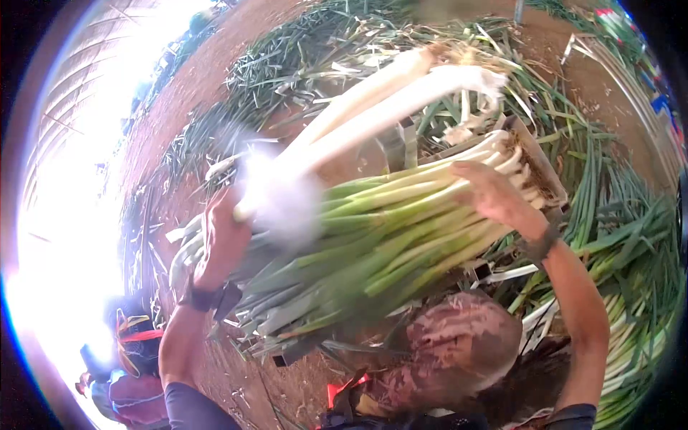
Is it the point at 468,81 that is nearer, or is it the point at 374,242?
the point at 468,81

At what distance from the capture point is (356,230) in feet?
1.367

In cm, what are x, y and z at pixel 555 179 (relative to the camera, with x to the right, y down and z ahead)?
(48.9, -9.9, 37.8)

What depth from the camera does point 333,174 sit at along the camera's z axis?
887 millimetres

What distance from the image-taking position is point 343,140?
7.74 inches

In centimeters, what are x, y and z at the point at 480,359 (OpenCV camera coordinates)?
(14.9, 17.3, 20.0)

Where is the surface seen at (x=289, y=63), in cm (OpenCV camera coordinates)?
(-45.8, -101.4, 112.3)

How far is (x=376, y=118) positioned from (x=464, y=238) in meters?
0.360

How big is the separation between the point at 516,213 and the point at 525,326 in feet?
1.773

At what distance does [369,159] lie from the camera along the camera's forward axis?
2.836 ft

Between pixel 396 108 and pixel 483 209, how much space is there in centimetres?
23.3

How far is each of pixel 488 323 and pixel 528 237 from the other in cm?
14.1

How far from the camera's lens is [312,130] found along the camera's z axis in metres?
0.223

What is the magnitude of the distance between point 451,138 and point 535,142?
36.0 centimetres

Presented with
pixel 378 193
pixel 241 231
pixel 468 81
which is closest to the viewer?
pixel 468 81

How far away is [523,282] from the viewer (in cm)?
61.2

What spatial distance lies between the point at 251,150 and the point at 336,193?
2.832ft

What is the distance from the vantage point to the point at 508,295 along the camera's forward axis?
0.601m

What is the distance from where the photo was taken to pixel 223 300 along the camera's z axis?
0.935ft

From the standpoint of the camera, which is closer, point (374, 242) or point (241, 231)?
point (241, 231)

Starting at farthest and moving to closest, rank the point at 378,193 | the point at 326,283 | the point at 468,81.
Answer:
the point at 378,193 → the point at 326,283 → the point at 468,81

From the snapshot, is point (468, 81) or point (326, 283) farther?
point (326, 283)

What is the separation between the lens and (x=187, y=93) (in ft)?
6.219
